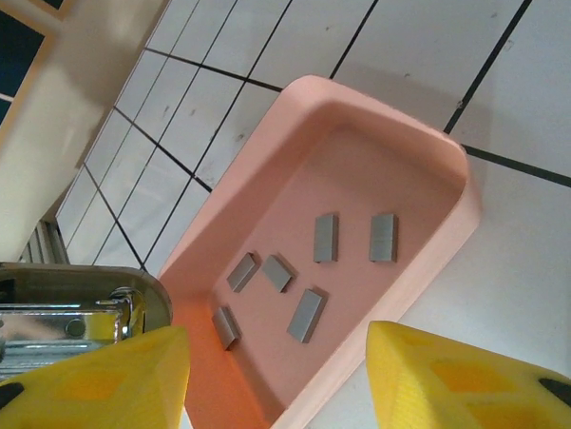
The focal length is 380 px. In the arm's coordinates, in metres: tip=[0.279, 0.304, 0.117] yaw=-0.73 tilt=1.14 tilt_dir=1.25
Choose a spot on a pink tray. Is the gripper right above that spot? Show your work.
Pink tray: at (390, 110)
Where the gripper would land: (434, 373)
Error right in the image ≈ 0.021 m (measured parallel to the ground, though from here the point appears left of the landing spot)
Error up in the image ≈ 0.106 m
Image right, in the arm's axes = (cos(yaw), sin(yaw)) = (cos(-0.73), sin(-0.73)) = (0.745, -0.667)
Image up, in the arm's axes = (-sin(yaw), cos(yaw)) = (0.667, 0.745)
Move = error right · image right + error up · image up = 0.021 · (0.745, -0.667) + 0.106 · (0.667, 0.745) = (0.086, 0.065) m
Target = tip + move = (0.279, 0.304) + (0.086, 0.065) = (0.365, 0.369) m
Distance to move = √(0.086² + 0.065²) = 0.108 m
Lined up (within 0.02 m)? 0.108 ≥ 0.02, so no
